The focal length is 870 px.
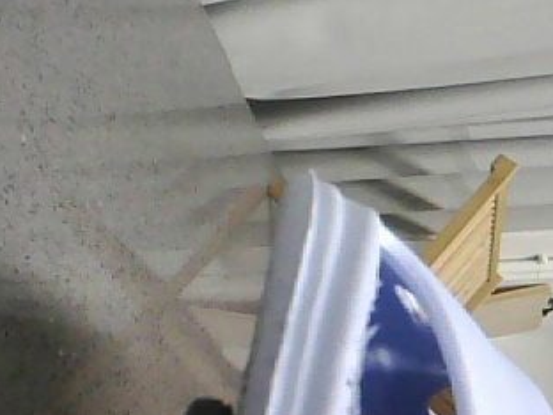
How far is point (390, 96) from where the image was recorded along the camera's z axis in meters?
0.979

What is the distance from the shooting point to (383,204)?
1.257 metres

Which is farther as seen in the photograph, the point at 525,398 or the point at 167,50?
the point at 167,50

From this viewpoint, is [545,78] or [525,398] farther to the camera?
[545,78]

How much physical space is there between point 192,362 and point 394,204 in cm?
64.0

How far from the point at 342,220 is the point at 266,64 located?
75.6 centimetres

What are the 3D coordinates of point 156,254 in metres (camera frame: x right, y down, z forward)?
(-0.083, 0.032, 0.602)

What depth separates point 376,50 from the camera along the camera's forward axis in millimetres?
821

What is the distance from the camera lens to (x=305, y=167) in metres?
1.153

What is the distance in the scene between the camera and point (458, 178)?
1163 mm

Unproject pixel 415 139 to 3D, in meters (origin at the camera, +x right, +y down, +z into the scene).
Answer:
(0.171, -0.084, 1.073)

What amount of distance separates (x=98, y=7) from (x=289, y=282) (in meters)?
0.452

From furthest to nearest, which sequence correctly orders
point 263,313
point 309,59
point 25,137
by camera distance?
point 309,59
point 25,137
point 263,313

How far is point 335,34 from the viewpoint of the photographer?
2.655ft

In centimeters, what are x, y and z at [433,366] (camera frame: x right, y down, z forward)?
(3.0, 3.0, 16.6)

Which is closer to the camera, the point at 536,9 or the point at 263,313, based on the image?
the point at 263,313

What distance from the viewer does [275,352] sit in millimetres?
96

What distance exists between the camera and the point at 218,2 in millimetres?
801

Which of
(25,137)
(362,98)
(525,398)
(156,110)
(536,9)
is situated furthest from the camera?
(362,98)

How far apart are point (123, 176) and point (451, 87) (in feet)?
1.645

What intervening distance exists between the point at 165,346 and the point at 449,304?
1.588ft

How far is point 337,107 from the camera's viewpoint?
1008 mm

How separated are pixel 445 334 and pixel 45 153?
0.332 m
